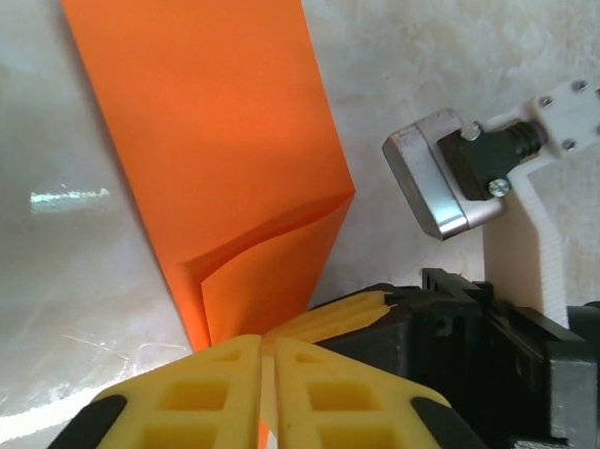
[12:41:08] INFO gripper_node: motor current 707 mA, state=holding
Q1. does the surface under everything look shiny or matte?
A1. shiny

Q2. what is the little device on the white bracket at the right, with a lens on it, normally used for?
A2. it looks like a small camera, which is normally used for capturing images.

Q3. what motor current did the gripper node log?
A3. 707 mA

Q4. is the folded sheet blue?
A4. no, the folded sheet is orange.

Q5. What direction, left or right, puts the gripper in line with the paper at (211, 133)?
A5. The paper at (211, 133)? left.

